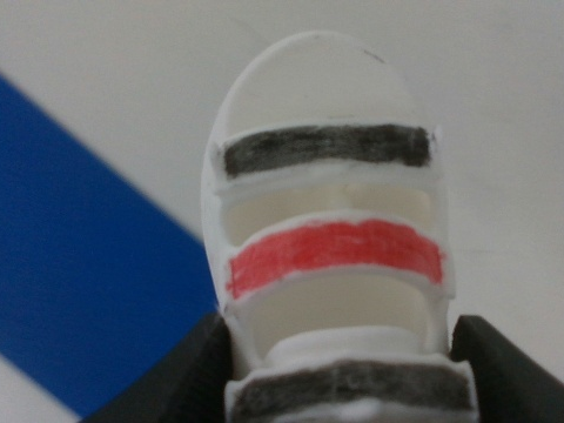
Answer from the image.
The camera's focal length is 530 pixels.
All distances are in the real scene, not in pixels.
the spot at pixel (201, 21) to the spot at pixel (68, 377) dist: 6.7 in
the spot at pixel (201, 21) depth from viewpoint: 9.3 in
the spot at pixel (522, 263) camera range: 9.6 in
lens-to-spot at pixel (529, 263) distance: 9.6 in
